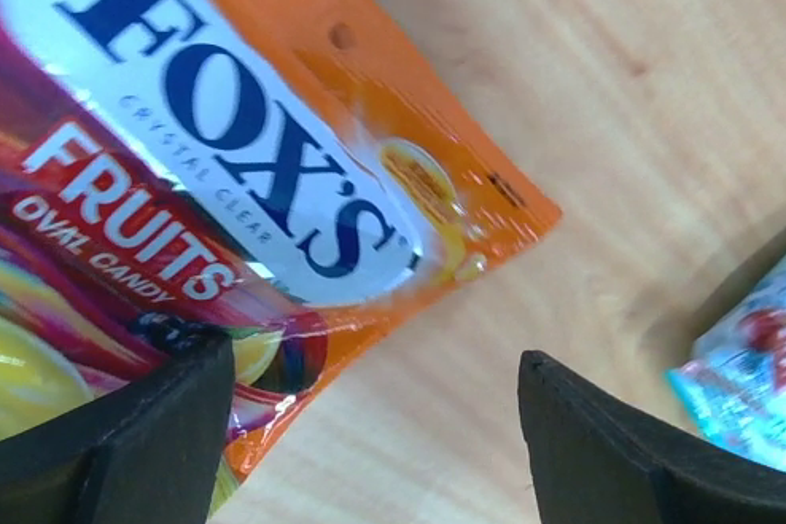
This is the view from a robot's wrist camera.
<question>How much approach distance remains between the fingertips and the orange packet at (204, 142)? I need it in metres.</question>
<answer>approximately 0.008 metres</answer>
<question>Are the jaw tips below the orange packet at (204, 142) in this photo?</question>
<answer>yes</answer>
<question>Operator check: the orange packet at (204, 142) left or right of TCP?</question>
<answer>left</answer>
